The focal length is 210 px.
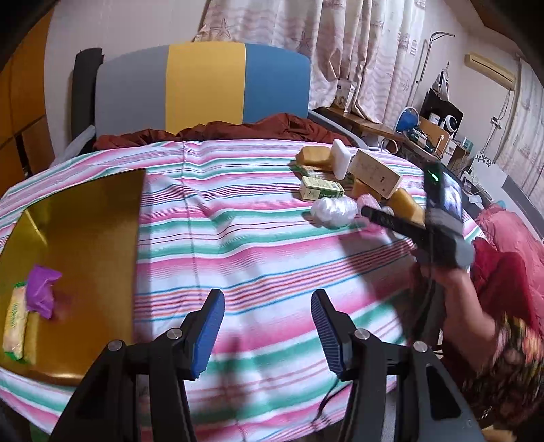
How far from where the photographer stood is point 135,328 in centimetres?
11.4

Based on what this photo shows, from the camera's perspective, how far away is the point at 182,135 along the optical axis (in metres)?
0.471

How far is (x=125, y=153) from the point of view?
0.375m

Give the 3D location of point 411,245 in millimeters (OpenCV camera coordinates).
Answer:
(250, 14, 300)

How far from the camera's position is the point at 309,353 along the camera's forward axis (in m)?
0.170

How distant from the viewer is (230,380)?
0.472 ft

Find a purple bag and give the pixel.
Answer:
(43, 286)

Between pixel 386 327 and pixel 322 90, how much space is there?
1.398 meters

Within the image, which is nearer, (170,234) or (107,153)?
(170,234)

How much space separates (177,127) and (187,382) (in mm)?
992

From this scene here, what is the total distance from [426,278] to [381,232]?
128 millimetres

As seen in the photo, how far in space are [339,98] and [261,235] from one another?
134.2 cm

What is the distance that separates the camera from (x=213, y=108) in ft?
2.682

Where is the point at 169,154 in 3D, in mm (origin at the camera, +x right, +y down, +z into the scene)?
(-210, -180, 390)

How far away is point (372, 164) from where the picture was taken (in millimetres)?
328

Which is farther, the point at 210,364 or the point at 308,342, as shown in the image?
the point at 308,342

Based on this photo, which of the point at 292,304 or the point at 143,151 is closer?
the point at 292,304

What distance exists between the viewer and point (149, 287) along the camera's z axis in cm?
18.9
